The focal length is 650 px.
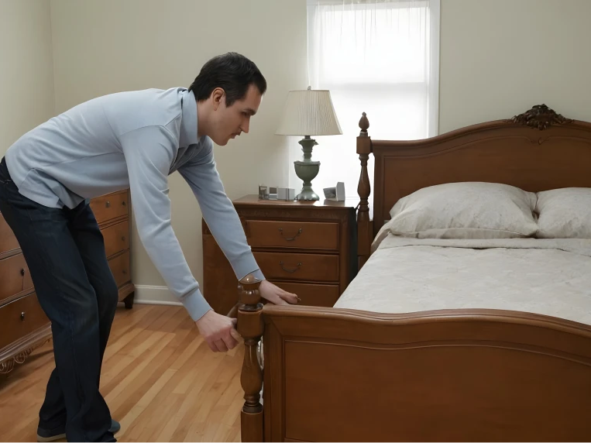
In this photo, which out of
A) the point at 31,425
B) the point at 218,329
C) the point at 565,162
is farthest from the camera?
the point at 565,162

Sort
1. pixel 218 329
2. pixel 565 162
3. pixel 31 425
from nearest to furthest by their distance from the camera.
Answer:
pixel 218 329 → pixel 31 425 → pixel 565 162

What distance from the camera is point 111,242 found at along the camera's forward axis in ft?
12.2

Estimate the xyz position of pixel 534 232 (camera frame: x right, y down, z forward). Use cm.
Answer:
(108, 5, 294)

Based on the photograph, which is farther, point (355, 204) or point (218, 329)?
point (355, 204)

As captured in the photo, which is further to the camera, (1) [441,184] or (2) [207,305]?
(1) [441,184]

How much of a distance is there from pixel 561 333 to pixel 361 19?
263 centimetres

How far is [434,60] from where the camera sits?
3.56 m

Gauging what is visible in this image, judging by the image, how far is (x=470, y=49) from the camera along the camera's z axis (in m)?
3.53

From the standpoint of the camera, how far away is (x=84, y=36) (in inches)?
157

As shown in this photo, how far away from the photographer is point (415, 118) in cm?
366

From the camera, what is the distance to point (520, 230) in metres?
2.94

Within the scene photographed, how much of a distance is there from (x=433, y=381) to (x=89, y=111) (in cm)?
118

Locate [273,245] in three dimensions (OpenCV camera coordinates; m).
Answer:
(-0.12, 0.13, 3.45)

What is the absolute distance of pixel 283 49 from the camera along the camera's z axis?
148 inches

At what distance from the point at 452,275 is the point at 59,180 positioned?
1.34 m

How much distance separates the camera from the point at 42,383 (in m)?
2.78

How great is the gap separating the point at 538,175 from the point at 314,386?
2.29 m

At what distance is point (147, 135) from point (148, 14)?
2.59m

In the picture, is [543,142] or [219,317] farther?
[543,142]

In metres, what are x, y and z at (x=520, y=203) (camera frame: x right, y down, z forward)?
(1.06, -0.09, 3.09)

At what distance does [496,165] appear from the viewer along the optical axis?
3443mm

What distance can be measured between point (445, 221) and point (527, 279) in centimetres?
85
